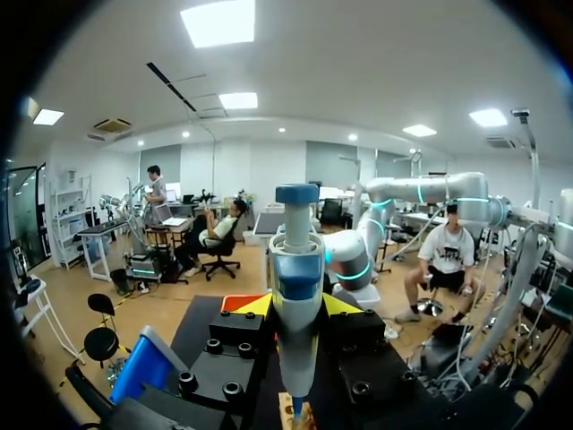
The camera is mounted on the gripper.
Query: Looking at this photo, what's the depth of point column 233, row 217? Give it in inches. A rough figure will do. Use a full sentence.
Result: Along the camera's viewing axis, point column 233, row 217 is 90 inches out.
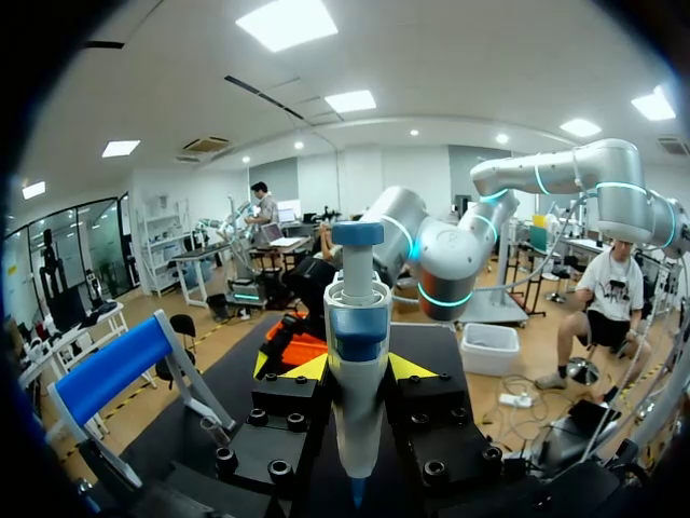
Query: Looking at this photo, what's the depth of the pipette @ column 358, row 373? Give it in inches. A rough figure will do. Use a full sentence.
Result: Along the camera's viewing axis, the pipette @ column 358, row 373 is 4 inches out.
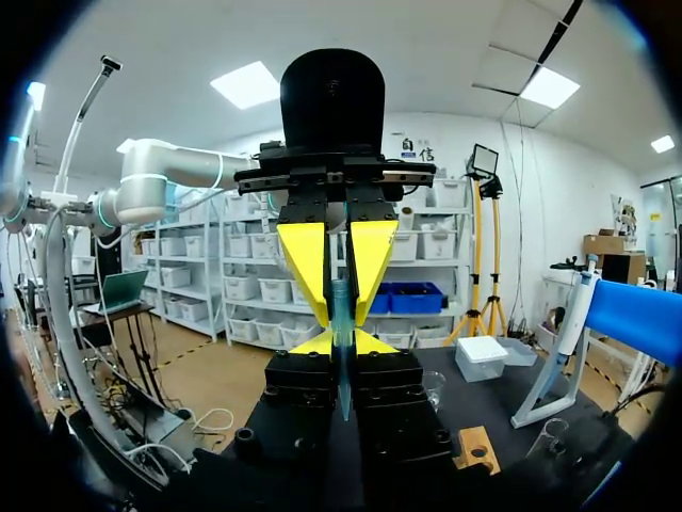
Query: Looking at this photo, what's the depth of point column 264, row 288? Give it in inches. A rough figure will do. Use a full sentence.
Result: Along the camera's viewing axis, point column 264, row 288 is 78 inches out.
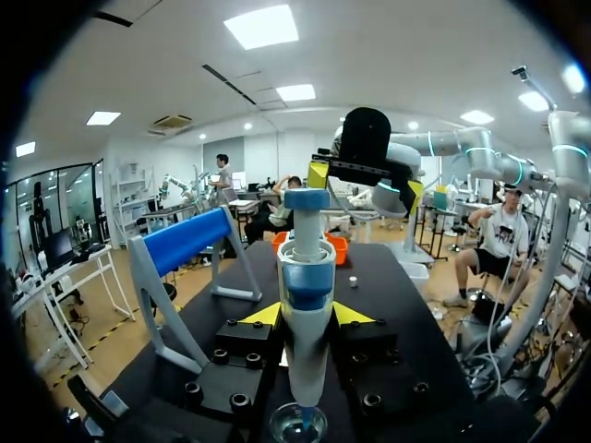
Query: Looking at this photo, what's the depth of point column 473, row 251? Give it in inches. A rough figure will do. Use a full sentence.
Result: Along the camera's viewing axis, point column 473, row 251 is 51 inches out.
